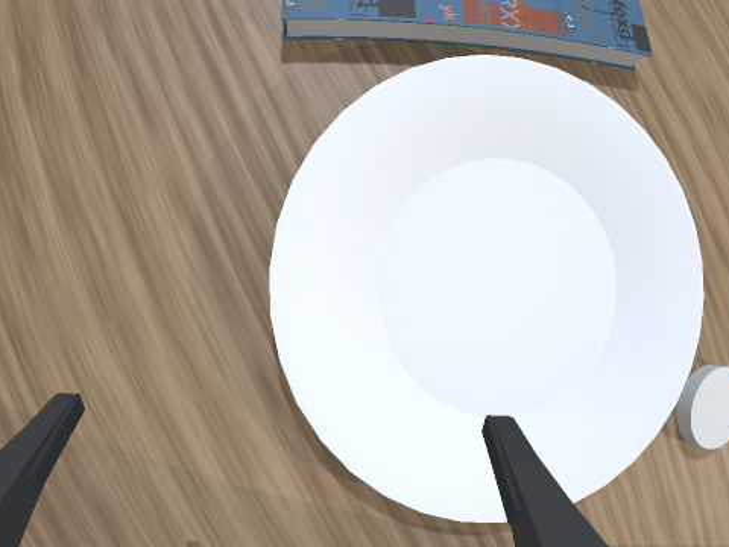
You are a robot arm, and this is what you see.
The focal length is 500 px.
Could you estimate how far the spot at pixel (559,222) is from the camera? Give it in metres. No need to be exact. Return JSON.

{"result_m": 0.22}

Is the gap between the camera and the cap at (711,406) smaller than 0.1 meters? Return JSON.

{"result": false}

depth from camera for the spot at pixel (652,110)
Give it in metres. No need to be exact. Return JSON.

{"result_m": 0.23}

please estimate depth for the plate at (485,283)
Give it in metres. No need to be exact. Return JSON.

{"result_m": 0.21}

The spot at pixel (125,546) vs the spot at pixel (725,122): is the first one nearer the camera? Return JSON.

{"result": true}

I'd like the distance from the camera to the spot at pixel (541,50). Give it in metres. No need to be exact. Return JSON.

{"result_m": 0.22}

Is the camera more than 0.098 meters away from the spot at pixel (146,379)? Return JSON.

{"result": true}

what depth is the spot at pixel (186,336) at
Give it in metres. No need to be exact. Return JSON.

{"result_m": 0.20}

